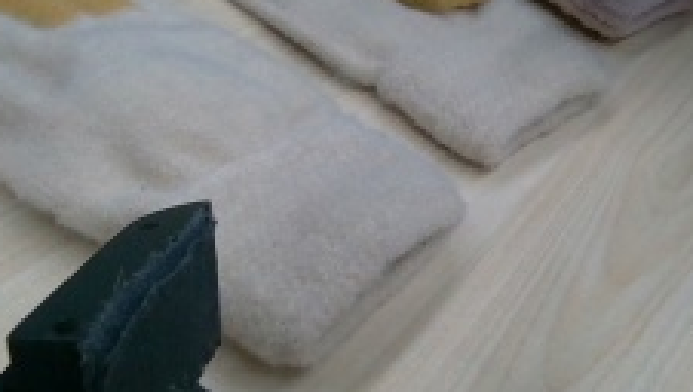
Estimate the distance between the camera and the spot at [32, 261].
about 0.172 m
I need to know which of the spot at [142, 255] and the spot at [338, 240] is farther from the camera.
the spot at [338, 240]
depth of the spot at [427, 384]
about 0.157 m
